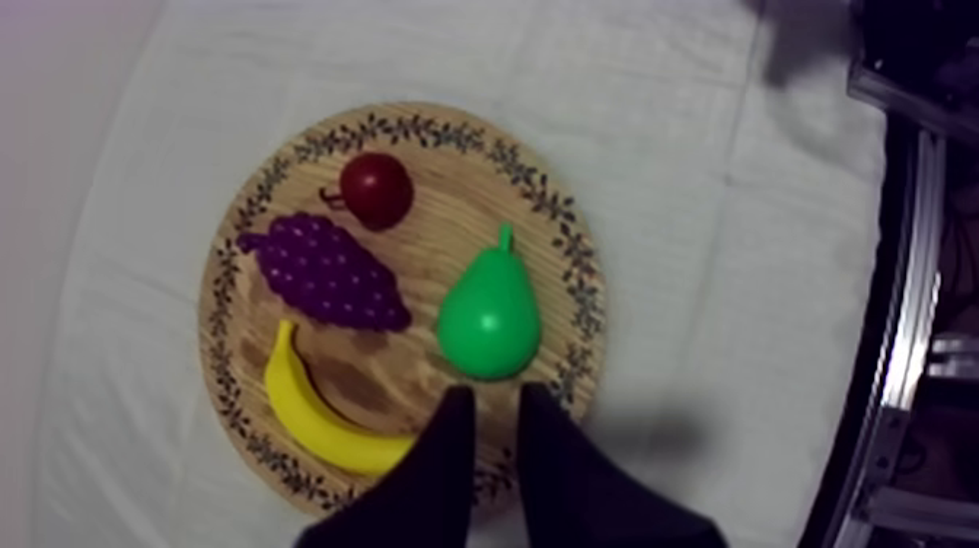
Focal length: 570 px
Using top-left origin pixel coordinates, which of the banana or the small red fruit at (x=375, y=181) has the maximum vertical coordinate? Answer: The banana.
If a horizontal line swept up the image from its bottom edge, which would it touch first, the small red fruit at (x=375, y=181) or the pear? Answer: The pear.
